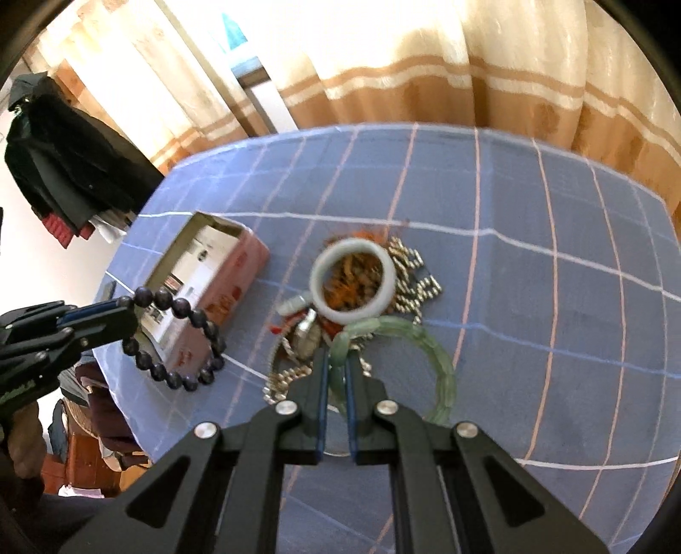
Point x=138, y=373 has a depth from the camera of 12in.
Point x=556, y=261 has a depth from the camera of 7in.
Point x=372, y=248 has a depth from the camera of 8in.
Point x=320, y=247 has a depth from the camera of 11in.
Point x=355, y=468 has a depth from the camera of 7in.
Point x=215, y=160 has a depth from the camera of 19in.
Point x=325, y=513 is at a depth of 6in.
